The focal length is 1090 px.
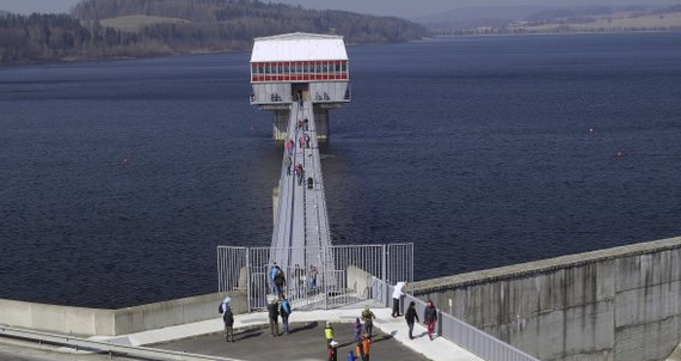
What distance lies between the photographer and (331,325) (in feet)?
113

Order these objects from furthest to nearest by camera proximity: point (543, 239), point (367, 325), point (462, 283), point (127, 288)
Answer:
point (543, 239)
point (127, 288)
point (462, 283)
point (367, 325)

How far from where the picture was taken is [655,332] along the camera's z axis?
5121cm

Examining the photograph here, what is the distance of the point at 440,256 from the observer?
67.4 m

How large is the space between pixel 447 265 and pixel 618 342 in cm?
1642

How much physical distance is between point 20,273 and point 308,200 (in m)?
19.1

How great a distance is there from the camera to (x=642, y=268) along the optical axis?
162 ft

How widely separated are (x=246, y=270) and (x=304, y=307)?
232 cm

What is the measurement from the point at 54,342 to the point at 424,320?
11.2 meters

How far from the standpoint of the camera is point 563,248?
70.4 m

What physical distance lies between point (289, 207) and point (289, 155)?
22.2 m

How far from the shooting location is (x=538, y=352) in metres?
46.8

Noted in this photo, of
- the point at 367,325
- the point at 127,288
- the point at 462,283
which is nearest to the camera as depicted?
the point at 367,325

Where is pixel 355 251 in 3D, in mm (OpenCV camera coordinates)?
(937, 4462, 68425)

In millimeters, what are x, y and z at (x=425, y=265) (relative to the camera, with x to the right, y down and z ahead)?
(5072, 5073, 64757)

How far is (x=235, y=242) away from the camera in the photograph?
72446 mm

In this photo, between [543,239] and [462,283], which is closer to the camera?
[462,283]

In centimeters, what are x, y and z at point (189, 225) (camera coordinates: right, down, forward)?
(-1085, 322, 7818)

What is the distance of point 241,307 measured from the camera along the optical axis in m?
36.1

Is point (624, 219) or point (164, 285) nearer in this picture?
point (164, 285)

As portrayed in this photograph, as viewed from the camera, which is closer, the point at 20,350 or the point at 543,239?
the point at 20,350

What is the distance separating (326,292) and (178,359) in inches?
307

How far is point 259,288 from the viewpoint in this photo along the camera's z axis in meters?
37.8
